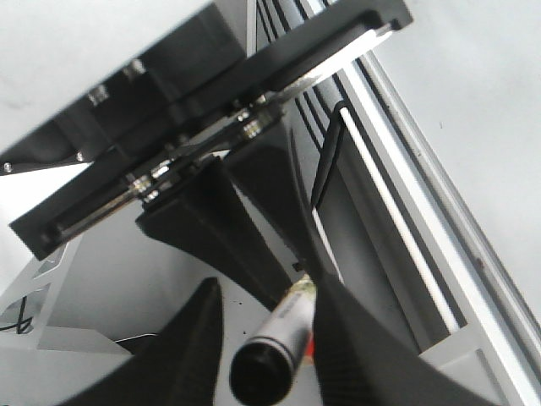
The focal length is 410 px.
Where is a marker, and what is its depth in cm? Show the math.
Pixel: (265, 364)
Endpoints: (260, 327), (300, 360)
Apparent size = sqrt((300 - 260)^2 + (360 - 327)^2) = 52 px
True size ≈ 1.2 cm
Distance = focal length * true size / apparent size = 410 * 1.2 / 52 = 9.5 cm
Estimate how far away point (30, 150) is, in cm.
41.7
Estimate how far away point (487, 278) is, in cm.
31.4
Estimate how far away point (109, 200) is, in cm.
14.8
